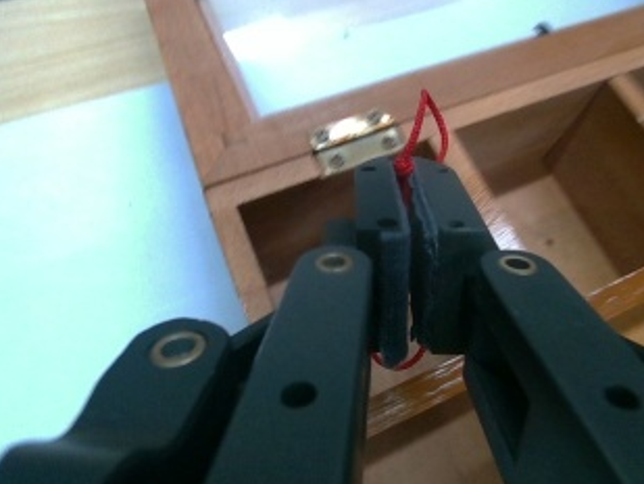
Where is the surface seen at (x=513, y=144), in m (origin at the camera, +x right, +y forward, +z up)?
(0.067, 0.151, 0.034)

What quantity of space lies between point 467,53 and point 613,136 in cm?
9.0

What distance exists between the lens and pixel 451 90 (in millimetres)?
133

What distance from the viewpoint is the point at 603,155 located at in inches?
5.73

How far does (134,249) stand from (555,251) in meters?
0.154

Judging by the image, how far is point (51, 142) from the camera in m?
0.183

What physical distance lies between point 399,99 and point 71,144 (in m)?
0.129

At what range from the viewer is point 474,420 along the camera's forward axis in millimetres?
141

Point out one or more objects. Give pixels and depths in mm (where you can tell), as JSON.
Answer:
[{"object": "thin red thread", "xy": [424, 128]}, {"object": "brass hinge", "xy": [353, 138], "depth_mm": 126}]

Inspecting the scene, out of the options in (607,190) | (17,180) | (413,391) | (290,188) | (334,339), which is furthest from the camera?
(17,180)

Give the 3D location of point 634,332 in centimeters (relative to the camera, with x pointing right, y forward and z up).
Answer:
(11.1, 15.0, -3.2)

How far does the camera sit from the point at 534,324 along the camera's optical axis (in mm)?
62

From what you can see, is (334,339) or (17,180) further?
(17,180)

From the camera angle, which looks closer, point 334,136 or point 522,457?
point 522,457

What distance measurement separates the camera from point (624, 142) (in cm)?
13.6

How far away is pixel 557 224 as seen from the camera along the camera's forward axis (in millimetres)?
167

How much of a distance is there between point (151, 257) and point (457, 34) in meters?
0.168

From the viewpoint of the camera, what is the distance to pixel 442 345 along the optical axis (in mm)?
87
